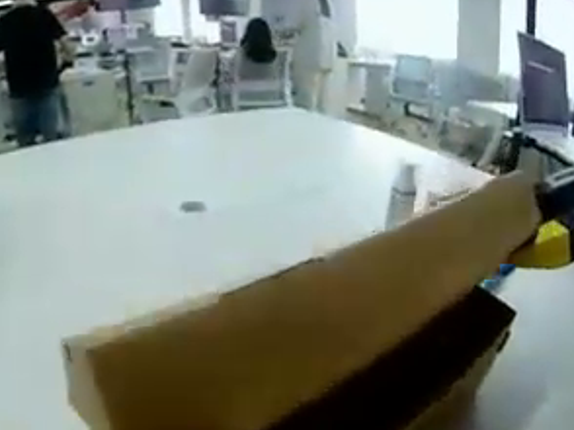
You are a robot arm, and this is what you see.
What's the camera depth reading for the spot at <67, 227>?
20.8 in
What is the depth value of the spot at <313, 139>?
40.1 in
Estimate the real-world distance between the spot at <448, 235> and the spot at <67, 227>.
20.4 in
Next: the spot at <412, 141> or the spot at <204, 180>, which is closer to the camera?
the spot at <204, 180>
Where along the depth axis is the spot at <47, 163>, counting from the camera?
30.9 in
Could you work out the distance between the spot at <204, 180> and the spot at <47, 163>?
14.9 in
Find the depth of the spot at <448, 235>.
7.1 in
